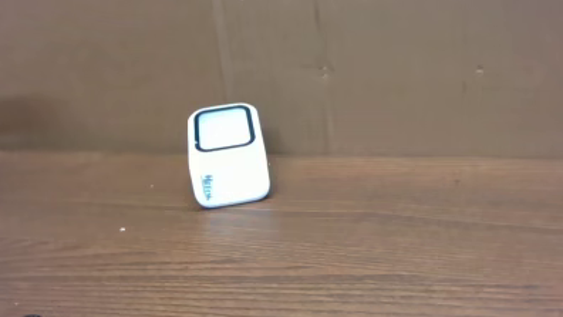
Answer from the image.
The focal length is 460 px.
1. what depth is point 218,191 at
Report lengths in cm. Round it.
Roughly 54 cm.
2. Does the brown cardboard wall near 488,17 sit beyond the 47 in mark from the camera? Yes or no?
No.
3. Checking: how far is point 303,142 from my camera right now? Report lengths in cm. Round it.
67 cm from the camera.
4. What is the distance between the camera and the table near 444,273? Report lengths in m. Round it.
I'd say 0.39 m.
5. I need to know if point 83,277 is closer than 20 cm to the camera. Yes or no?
No.
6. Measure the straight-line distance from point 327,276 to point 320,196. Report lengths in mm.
roughly 150 mm
